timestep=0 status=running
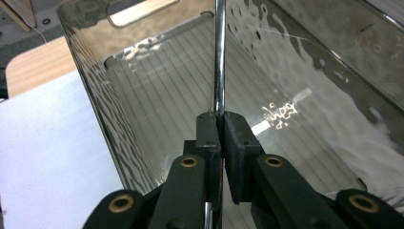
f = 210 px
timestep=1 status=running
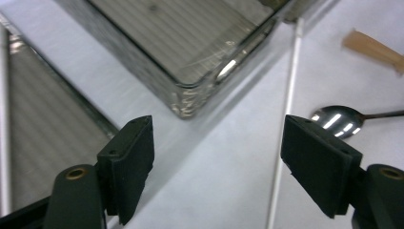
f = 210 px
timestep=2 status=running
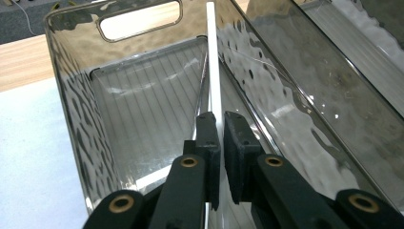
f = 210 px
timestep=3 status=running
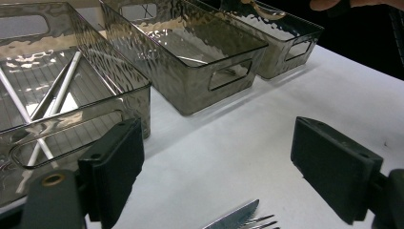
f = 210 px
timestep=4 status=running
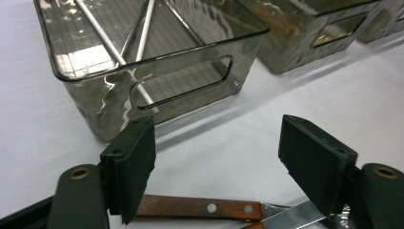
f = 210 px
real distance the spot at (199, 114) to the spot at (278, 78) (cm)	11.3
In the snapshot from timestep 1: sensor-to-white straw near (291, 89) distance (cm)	23.1
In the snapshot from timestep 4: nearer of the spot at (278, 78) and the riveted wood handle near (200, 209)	riveted wood handle near (200, 209)
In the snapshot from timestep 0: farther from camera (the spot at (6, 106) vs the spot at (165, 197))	spot at (6, 106)
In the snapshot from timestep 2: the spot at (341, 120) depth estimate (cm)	18.6
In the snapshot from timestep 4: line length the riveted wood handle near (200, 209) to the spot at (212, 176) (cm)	2.9
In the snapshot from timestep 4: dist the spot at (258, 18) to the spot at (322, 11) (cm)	21.1
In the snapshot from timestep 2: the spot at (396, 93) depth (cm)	24.3
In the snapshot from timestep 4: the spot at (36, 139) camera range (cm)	16.7
